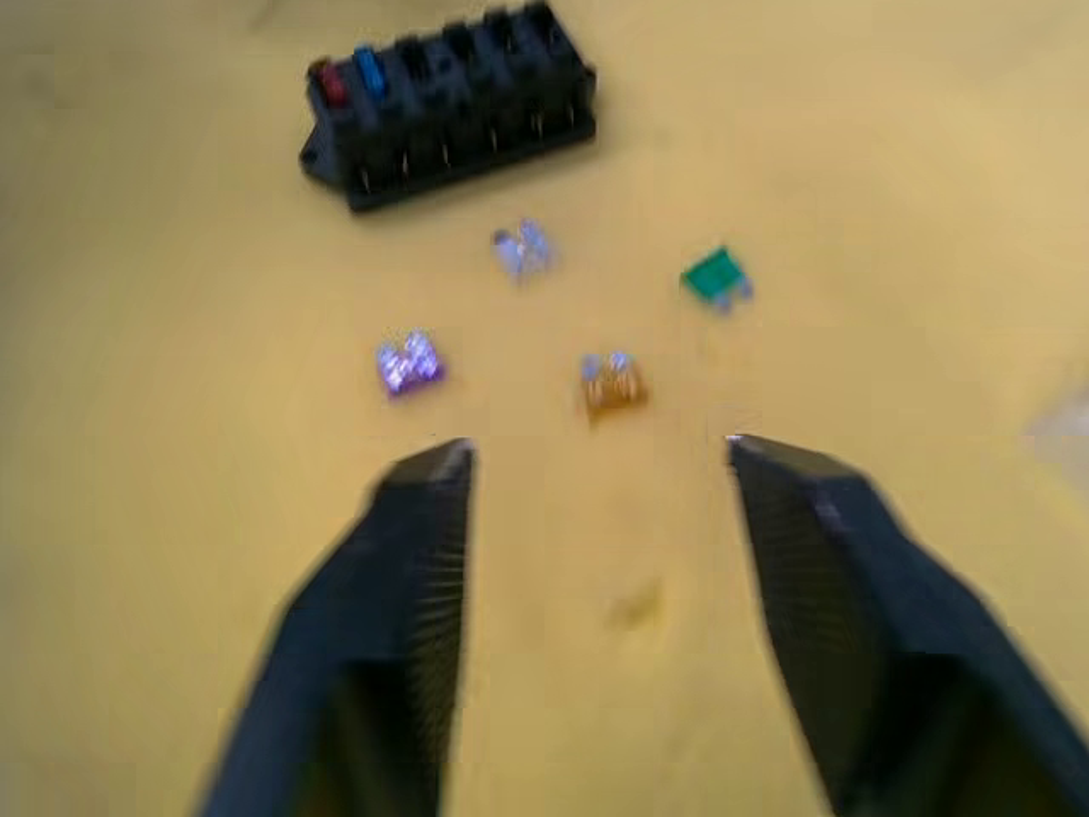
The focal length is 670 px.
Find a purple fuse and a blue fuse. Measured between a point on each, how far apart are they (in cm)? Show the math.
Purple fuse: pixel (405, 366), depth ≈ 20.0 cm
Blue fuse: pixel (368, 67), depth ≈ 21.1 cm
Difference across the image ≈ 9.7 cm
Depth difference = 21.1 - 20.0 = 1.1 cm
Total distance = √(difference across the image² + depth difference²) = √(9.7² + 1.1²) = 9.8 cm
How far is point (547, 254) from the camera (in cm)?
22.9
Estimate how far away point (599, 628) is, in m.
0.15
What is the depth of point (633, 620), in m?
0.15
